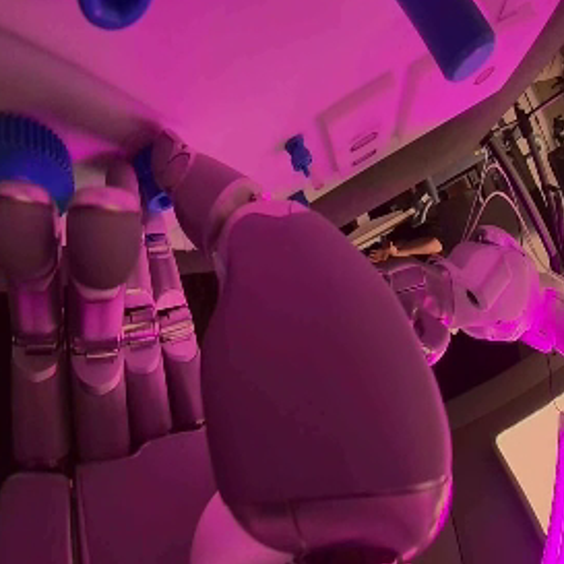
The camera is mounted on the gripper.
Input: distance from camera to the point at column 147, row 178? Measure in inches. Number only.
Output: 4.2
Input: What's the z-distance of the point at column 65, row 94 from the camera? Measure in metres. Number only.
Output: 0.062
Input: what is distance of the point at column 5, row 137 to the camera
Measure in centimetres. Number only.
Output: 5.2
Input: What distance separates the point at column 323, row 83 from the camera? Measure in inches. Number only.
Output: 5.2
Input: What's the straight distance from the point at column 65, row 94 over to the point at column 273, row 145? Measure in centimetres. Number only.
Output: 12.4
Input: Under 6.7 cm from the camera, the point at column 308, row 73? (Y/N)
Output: N
